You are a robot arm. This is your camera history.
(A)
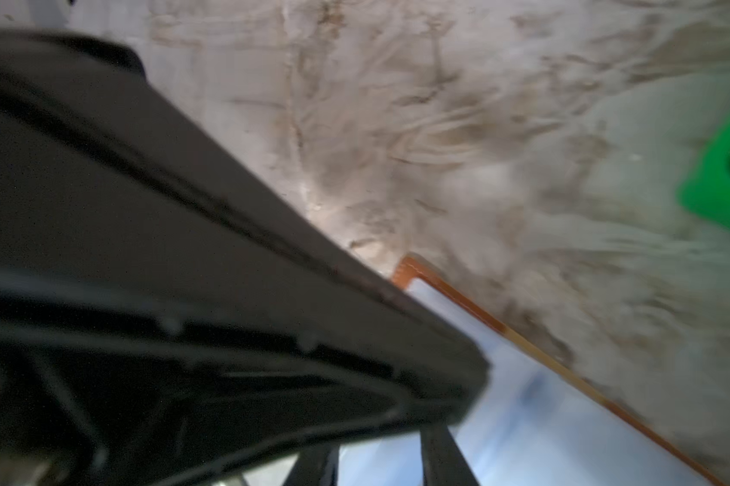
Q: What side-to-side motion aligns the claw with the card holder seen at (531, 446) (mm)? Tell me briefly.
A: Something like 65 mm right.
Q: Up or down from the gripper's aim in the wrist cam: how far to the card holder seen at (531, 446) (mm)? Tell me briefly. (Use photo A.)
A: The card holder seen at (531, 446) is 37 mm down.
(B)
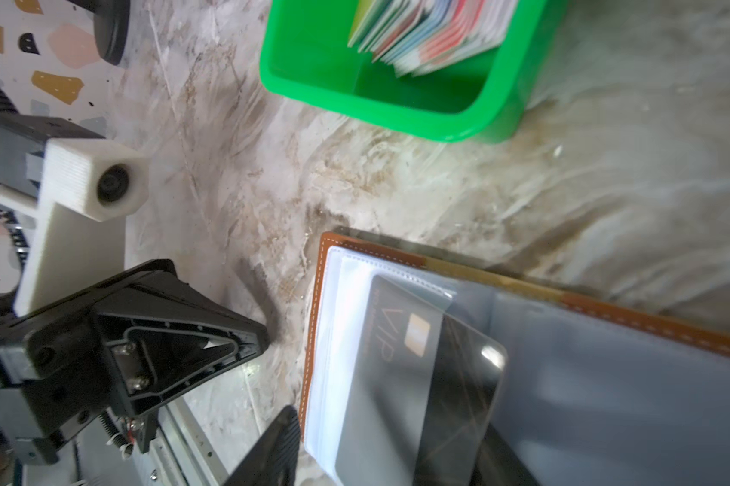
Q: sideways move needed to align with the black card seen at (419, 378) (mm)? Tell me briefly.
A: My estimate is 12 mm right.
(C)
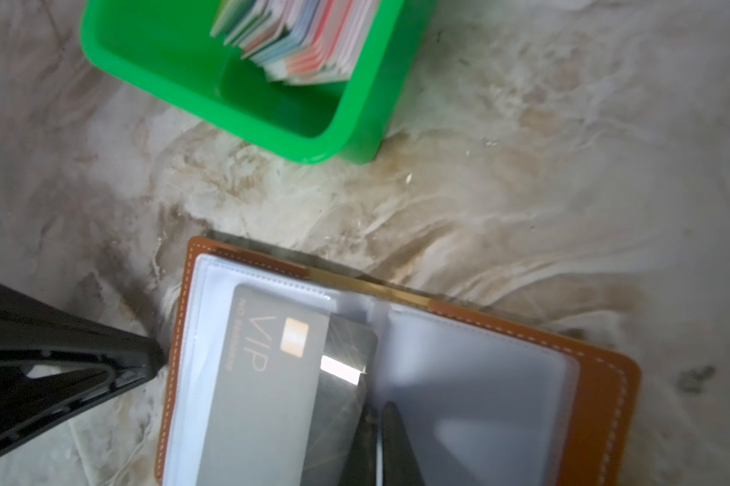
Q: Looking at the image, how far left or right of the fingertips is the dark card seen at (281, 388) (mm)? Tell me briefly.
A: It comes to 34 mm left.
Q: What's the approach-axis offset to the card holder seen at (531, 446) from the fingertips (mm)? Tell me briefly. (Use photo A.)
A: Looks like 16 mm.
